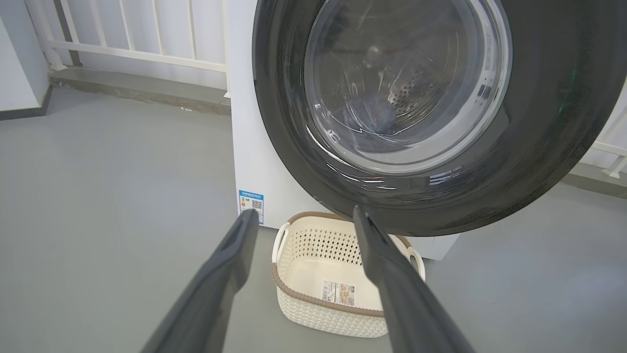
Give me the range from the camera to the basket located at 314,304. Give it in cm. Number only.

38.4

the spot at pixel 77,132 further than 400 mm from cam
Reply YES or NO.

YES

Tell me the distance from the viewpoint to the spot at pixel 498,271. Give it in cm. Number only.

64.3

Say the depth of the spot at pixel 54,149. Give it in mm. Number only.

842

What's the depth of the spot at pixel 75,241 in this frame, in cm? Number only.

55.9

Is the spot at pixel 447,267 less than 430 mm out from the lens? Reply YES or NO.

NO

